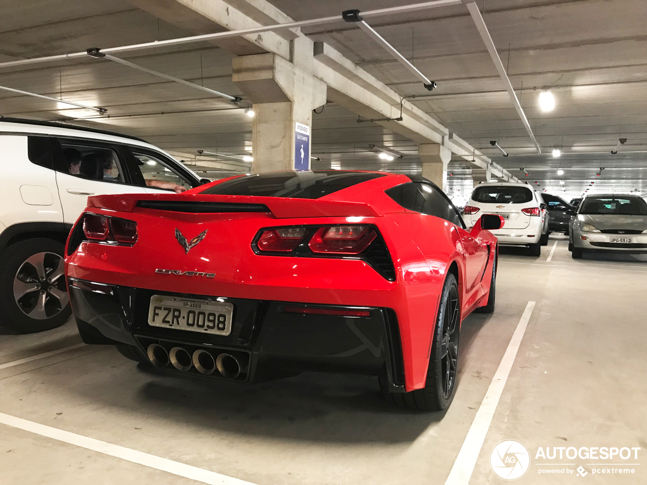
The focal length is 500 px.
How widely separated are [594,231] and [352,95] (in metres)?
5.82

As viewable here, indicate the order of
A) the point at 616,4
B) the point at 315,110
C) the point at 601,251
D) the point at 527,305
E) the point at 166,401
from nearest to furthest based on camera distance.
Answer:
the point at 166,401 → the point at 527,305 → the point at 616,4 → the point at 601,251 → the point at 315,110

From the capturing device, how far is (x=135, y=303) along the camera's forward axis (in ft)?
7.08

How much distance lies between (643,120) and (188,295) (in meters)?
18.3

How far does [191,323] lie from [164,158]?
9.03 feet

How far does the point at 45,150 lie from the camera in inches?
148

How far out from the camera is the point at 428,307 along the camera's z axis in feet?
7.02

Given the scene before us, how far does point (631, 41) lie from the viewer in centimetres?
894

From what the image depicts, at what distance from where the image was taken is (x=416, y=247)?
7.18 ft

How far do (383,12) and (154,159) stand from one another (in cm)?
324

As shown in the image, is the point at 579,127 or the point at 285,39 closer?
the point at 285,39

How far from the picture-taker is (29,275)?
12.1 ft

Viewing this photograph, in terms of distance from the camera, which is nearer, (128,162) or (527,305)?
(128,162)

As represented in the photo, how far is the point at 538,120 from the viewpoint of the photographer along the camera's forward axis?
646 inches

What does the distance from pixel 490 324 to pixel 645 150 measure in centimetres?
2174

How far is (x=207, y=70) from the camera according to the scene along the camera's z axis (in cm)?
1139

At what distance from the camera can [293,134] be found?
28.9 feet

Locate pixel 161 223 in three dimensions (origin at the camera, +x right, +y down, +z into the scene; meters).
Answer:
(-0.71, -0.08, 2.17)

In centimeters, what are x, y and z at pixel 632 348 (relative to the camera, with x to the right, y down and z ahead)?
(230, 79, 370)

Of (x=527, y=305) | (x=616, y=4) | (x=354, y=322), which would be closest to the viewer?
(x=354, y=322)

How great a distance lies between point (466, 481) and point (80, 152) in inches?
145

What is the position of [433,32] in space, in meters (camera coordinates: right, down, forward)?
(1.92, -3.65, 8.61)

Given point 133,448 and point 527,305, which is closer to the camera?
point 133,448
